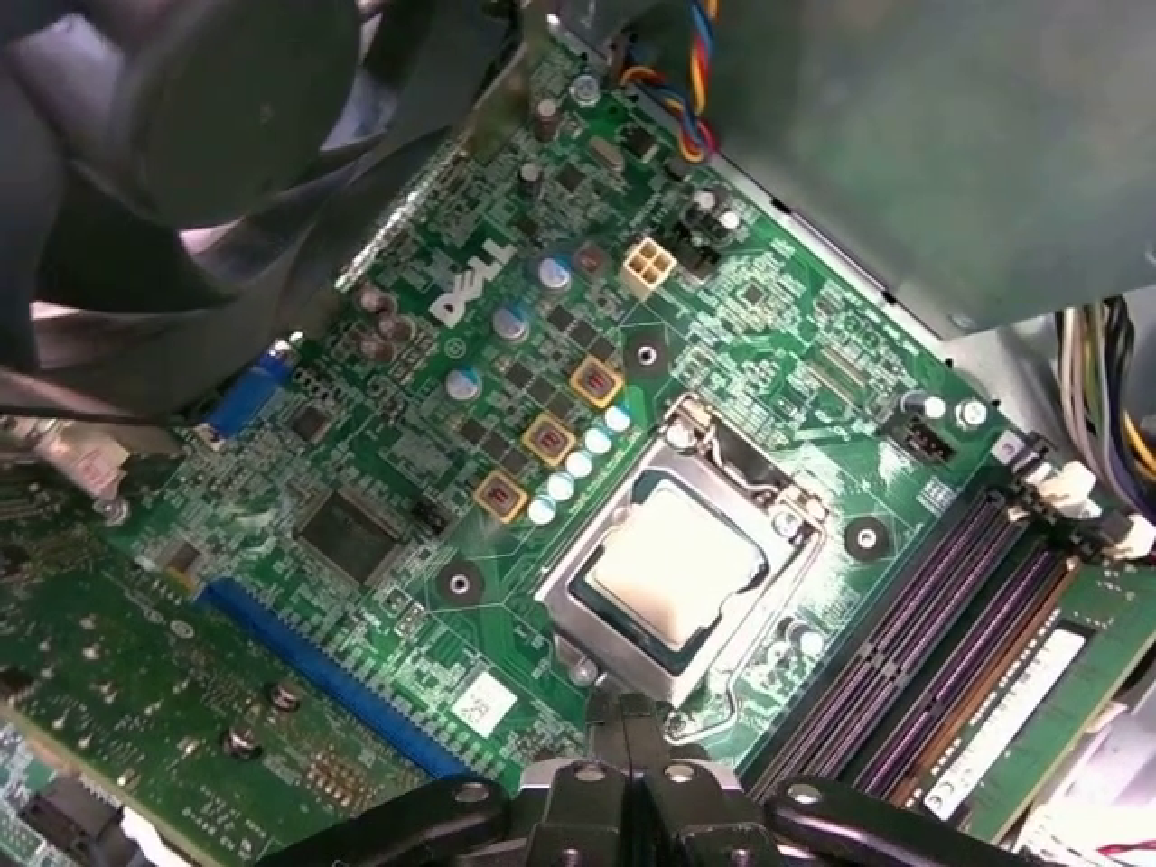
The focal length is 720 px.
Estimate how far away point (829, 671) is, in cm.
18.7
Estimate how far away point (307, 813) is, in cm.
12.8
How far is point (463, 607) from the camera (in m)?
0.18
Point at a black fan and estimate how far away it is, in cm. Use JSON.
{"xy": [206, 152], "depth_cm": 8.2}
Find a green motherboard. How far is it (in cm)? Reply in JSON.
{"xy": [394, 504], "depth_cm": 18.1}
